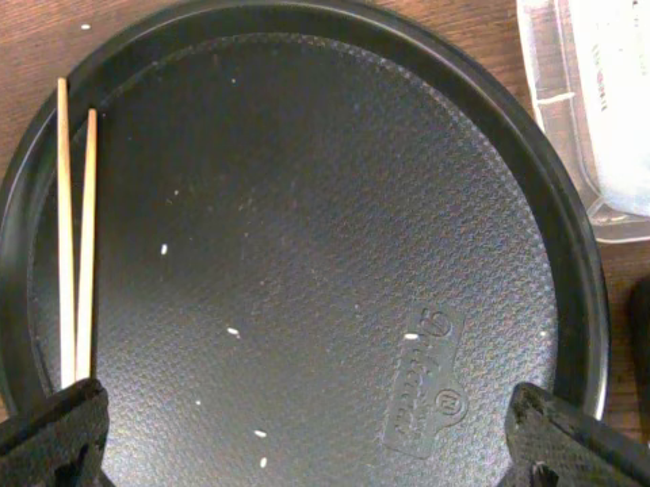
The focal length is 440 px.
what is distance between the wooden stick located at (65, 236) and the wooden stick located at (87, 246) Just about 1.9 centimeters.
